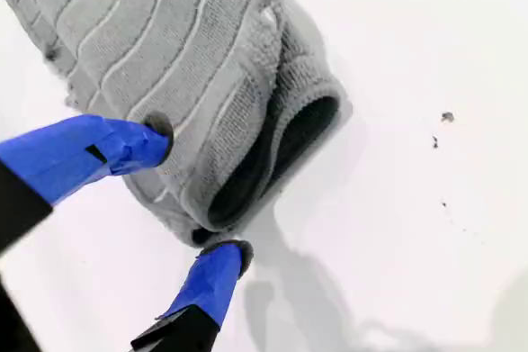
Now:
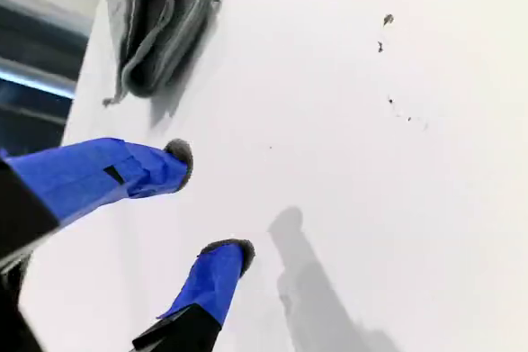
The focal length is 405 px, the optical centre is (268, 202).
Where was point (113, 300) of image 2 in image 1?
[82, 298]
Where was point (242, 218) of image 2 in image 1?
[274, 273]
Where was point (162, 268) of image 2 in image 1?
[158, 288]
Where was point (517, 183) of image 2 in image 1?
out of view
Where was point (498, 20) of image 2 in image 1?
out of view
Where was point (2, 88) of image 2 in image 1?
out of view
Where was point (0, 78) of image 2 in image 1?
out of view
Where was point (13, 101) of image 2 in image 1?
out of view
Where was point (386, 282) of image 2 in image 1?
out of view
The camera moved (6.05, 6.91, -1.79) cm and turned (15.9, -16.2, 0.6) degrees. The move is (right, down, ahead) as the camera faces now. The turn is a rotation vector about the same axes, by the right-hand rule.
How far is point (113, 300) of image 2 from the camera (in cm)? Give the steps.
Match in image 1: (82, 298)
Lens distortion: small
With the camera's turn undone = (82, 298) rotated by (-15.9, 16.2, -0.6) degrees = (198, 416)
Disparity in y = 416 - 300 = 116 px
Pixels from centre = 416 - 202 = 214 px
Depth = (focal length * move down - pixels from centre * move ahead) / disparity = (405 * 6.91 - 214 * (-1.79)) / 116 = (2798.55 - (-383.06)) / 116 = 3181.61 / 116 = 27.4 cm
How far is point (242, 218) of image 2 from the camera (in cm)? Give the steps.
Match in image 1: (274, 273)
Lens distortion: small
With the camera's turn undone = (274, 273) rotated by (-15.9, 16.2, -0.6) degrees = (401, 405)
Disparity in y = 405 - 218 = 187 px
Pixels from centre = 405 - 202 = 203 px
Depth = (focal length * move down - pixels from centre * move ahead) / disparity = (405 * 6.91 - 203 * (-1.79)) / 187 = (2798.55 - (-363.37)) / 187 = 3161.92 / 187 = 16.9 cm
